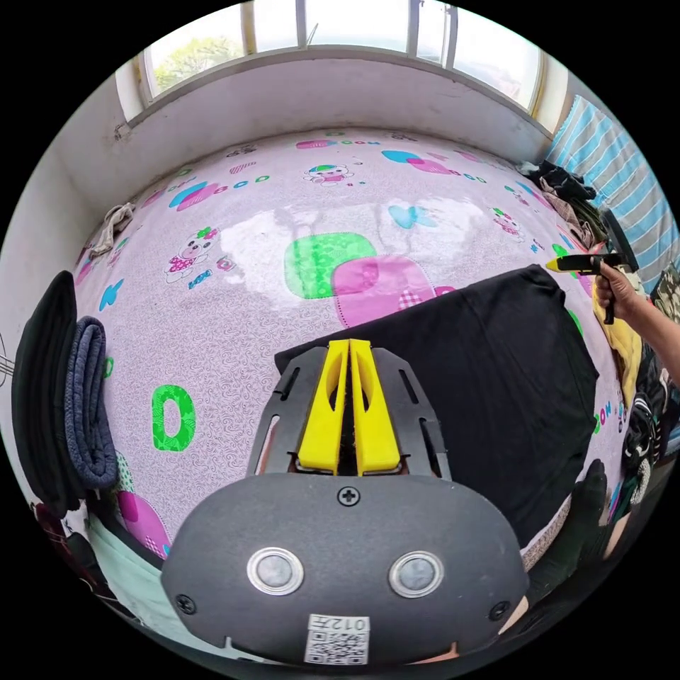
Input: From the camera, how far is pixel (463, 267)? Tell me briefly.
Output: Close to 24.9 centimetres.
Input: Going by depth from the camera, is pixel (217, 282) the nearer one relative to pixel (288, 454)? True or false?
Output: false
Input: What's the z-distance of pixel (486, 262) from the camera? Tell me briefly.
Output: Looks like 25.6 centimetres.
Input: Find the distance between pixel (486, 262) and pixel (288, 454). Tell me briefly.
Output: approx 36.3 centimetres
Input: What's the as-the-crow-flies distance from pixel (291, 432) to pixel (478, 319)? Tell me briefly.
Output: Estimated: 24.1 centimetres.
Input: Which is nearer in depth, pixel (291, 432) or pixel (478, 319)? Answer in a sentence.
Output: The nearer one is pixel (291, 432).
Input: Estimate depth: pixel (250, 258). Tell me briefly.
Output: About 25.4 centimetres from the camera.
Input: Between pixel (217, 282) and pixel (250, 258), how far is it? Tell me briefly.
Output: 5.7 centimetres or so.
